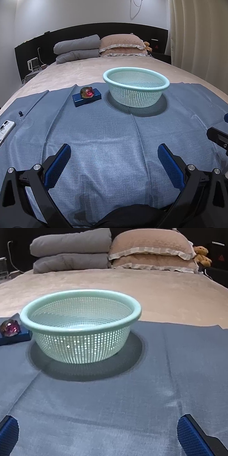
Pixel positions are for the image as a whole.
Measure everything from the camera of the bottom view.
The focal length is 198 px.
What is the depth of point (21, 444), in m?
0.187
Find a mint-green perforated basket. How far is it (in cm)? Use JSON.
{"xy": [76, 315], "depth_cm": 41.6}
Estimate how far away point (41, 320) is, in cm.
36.6
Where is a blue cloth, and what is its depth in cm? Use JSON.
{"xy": [192, 379], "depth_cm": 25.7}
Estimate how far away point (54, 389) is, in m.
0.259
